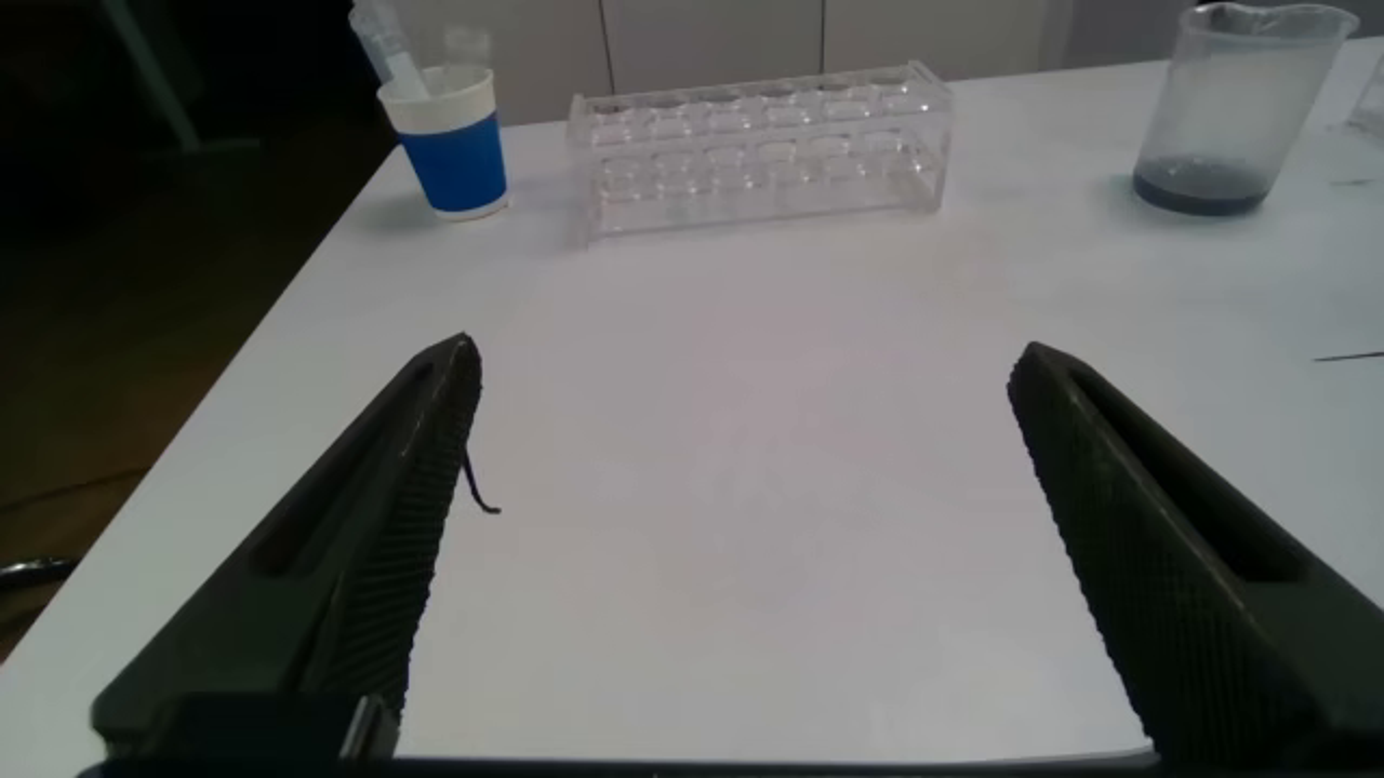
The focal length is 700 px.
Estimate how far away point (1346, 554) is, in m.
0.246
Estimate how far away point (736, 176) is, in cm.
45.1
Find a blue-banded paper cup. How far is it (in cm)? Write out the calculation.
Location: (444, 122)
Endpoints: (437, 96), (453, 218)
Apparent size = √((453 - 437)² + (218 - 96)²) = 123 px
Physical size ≈ 8.6 cm
Depth = focal length × physical size / apparent size = 700 × 8.6 / 123 = 48.9 cm
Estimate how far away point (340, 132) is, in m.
2.978
